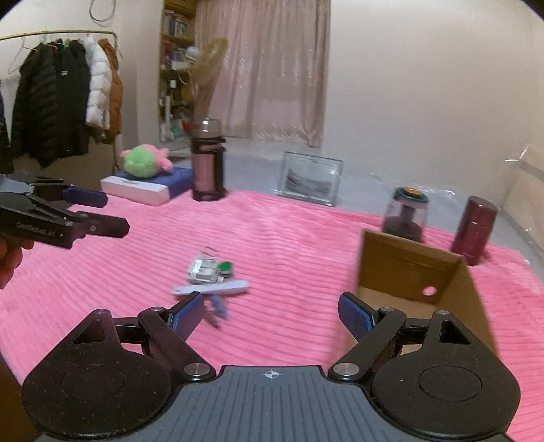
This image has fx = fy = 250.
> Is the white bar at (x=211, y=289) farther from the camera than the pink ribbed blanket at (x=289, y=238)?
no
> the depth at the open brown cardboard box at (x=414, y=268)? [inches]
It's about 16.6 inches away.
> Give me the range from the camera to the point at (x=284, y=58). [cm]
About 179.7 centimetres from the camera.
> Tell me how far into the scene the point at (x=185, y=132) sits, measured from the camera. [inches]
Depth: 85.9 inches.
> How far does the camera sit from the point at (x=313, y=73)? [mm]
It's roughly 1768 millimetres from the lens.
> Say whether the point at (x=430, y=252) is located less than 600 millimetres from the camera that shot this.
yes
